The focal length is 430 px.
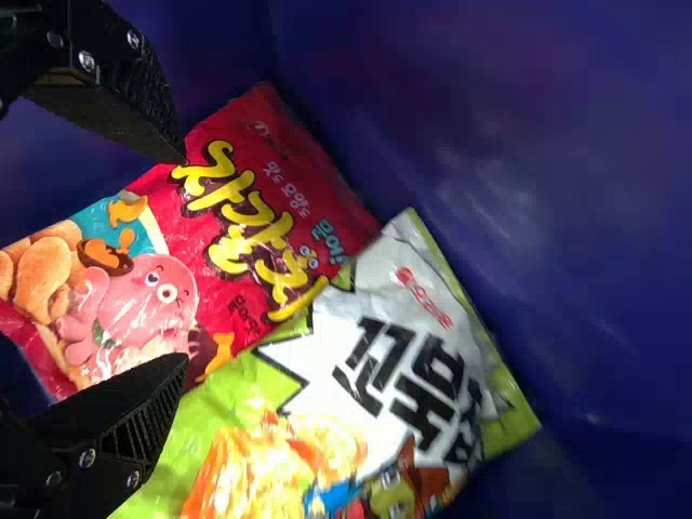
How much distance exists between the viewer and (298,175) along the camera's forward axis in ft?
0.940

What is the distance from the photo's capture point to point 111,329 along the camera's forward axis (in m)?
0.241

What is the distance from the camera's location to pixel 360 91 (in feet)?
0.800

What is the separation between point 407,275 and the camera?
0.263 m

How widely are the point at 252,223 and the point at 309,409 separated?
0.116 m

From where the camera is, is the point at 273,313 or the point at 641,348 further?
the point at 273,313

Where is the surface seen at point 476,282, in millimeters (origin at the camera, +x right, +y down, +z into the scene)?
(78, 16, 266)

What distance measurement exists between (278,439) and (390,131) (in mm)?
182

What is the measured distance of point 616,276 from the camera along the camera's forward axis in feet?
0.580

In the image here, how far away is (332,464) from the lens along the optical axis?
0.748ft

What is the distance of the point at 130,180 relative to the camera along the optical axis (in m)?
0.312

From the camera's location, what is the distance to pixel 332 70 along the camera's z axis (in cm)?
25.3

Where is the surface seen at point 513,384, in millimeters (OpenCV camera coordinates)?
(107, 84, 280)

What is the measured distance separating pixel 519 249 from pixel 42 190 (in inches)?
11.52

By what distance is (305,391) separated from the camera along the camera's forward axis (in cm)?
23.7

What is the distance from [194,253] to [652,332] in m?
0.236

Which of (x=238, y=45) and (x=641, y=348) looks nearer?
(x=641, y=348)

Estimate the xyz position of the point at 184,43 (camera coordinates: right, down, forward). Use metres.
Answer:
(-0.098, -0.126, 0.250)

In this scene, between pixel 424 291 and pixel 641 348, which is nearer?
pixel 641 348

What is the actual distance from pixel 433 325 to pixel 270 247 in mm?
110

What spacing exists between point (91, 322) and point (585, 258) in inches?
10.19
